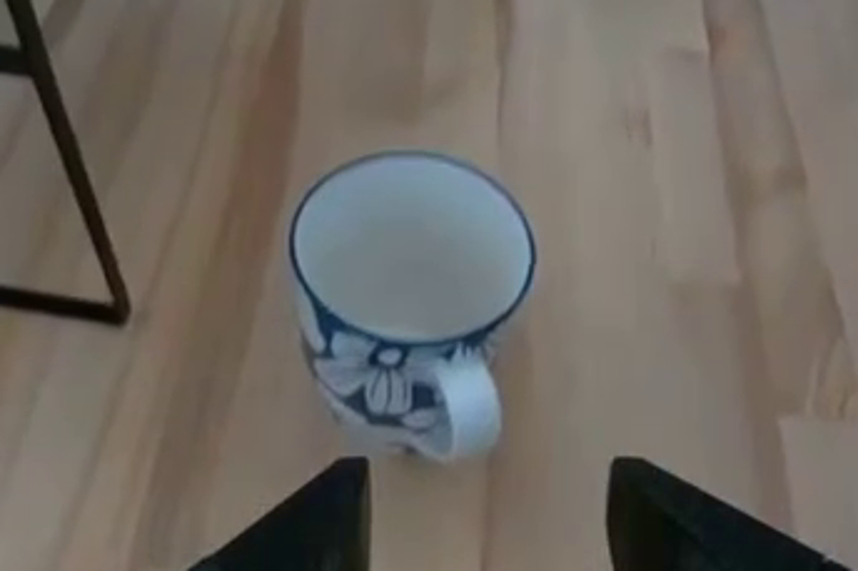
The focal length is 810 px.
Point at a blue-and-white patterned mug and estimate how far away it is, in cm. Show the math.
Location: (410, 228)
Opposite edges: (370, 443), (433, 153)
Span in pixels = sqrt((433 - 370)**2 + (443 - 153)**2) = 297 px
Physical span ~ 10.7 cm
Depth = focal length * physical span / span in pixels = 810 * 10.7 / 297 = 29.2 cm
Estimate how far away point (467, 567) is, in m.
0.329
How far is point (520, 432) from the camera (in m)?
0.364
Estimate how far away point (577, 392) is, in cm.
37.8
